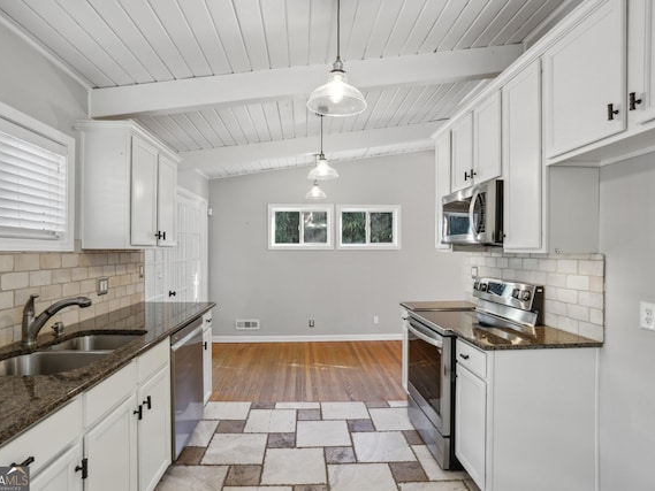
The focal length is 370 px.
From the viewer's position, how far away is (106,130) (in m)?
2.44

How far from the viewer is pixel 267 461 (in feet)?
8.06

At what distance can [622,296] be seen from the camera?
1.85 metres

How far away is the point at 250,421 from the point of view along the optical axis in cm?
300

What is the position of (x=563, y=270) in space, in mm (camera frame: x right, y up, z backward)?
(1401, -150, -2218)

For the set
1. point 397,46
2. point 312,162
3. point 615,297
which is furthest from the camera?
point 312,162

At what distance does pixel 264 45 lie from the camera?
91.2 inches

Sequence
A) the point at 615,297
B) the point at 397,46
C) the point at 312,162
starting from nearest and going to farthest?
the point at 615,297, the point at 397,46, the point at 312,162

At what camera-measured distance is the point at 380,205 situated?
573cm

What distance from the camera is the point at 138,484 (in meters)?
1.84

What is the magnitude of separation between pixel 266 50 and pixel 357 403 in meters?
2.93

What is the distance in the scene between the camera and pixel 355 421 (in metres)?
3.01

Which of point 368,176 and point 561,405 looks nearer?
point 561,405

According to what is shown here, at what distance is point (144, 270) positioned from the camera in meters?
3.39

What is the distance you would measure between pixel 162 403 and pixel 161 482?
1.70ft

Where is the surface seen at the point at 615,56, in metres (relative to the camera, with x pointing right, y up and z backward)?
(1.15, 0.76, -1.50)

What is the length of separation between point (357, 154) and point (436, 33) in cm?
303

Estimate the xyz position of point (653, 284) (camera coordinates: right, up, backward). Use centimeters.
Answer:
(147, -18, -169)

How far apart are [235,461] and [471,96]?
3532mm

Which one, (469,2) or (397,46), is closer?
(469,2)

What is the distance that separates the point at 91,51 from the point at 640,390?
11.1ft

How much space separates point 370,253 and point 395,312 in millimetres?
975

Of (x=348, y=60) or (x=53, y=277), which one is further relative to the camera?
(x=348, y=60)
